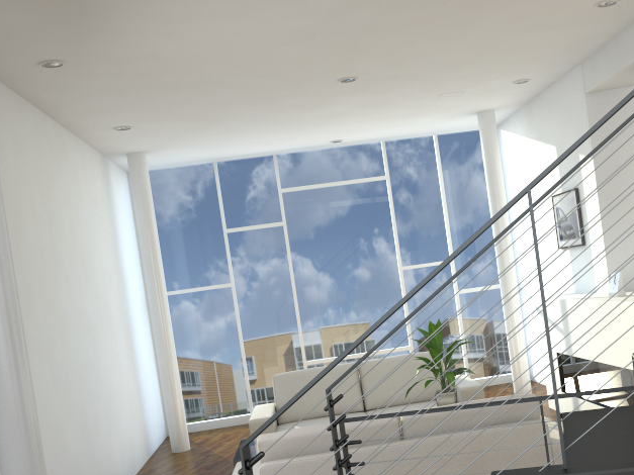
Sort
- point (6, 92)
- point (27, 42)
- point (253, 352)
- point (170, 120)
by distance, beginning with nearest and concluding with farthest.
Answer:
point (27, 42) < point (6, 92) < point (170, 120) < point (253, 352)

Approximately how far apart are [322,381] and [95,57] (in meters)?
2.99

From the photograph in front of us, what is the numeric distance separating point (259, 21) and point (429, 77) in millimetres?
1911

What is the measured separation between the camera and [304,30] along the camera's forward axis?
4.46 meters

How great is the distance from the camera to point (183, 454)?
7.05 metres

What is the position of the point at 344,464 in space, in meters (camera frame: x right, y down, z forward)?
(0.09, 0.78, 3.04)

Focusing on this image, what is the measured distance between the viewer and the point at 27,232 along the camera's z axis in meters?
4.75

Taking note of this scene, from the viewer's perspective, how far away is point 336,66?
17.2 ft

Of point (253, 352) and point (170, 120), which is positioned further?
point (253, 352)

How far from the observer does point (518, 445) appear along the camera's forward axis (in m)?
3.82

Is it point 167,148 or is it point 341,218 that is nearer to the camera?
point 167,148

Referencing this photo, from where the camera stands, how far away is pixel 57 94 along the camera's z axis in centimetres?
512

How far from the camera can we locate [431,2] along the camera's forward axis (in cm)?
424

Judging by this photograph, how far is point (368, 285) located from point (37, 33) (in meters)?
4.82

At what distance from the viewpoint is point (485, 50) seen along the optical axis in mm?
5305

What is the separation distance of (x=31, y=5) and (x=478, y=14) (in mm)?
2107

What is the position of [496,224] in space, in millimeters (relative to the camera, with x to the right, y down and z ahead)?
(1491, -107, 7373)

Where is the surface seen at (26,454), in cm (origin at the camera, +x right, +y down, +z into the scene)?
(-100, 75, 313)

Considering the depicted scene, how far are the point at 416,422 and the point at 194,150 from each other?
421 centimetres

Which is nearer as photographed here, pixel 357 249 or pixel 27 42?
pixel 27 42

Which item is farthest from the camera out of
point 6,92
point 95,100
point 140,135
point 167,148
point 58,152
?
point 167,148

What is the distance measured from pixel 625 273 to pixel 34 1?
4058mm

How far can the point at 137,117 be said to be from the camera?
5.99 meters
